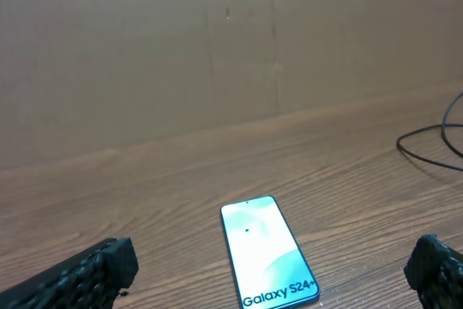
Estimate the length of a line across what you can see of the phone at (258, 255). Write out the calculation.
Physical span ≈ 7.4 cm
Edges: (231, 262), (298, 247)
Span in pixels = √((298 - 231)² + (262 - 247)²) = 69 px
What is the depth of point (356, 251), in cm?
30.5
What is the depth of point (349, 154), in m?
0.49
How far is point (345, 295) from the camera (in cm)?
26.2
